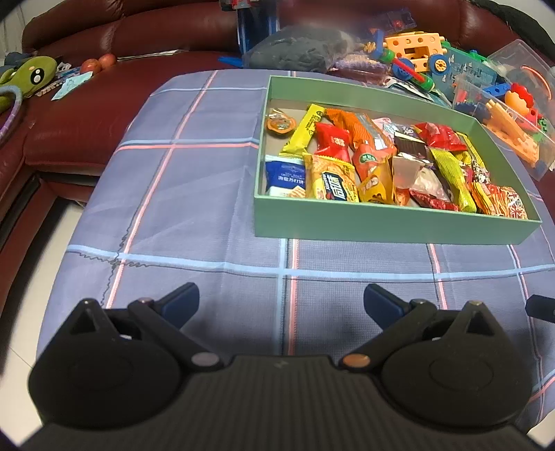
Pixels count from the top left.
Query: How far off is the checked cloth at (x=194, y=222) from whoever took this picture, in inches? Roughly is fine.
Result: The depth is 10 inches.
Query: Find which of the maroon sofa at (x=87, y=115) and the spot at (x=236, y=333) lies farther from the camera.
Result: The maroon sofa at (x=87, y=115) is the farther one.
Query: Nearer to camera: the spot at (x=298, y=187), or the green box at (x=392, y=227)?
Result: The green box at (x=392, y=227), it seems.
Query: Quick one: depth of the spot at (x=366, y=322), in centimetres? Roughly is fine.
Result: The camera is 20 centimetres from the spot at (x=366, y=322).
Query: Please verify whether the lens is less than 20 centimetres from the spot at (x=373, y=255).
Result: no
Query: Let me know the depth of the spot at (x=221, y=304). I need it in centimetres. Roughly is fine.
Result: Close to 20 centimetres.
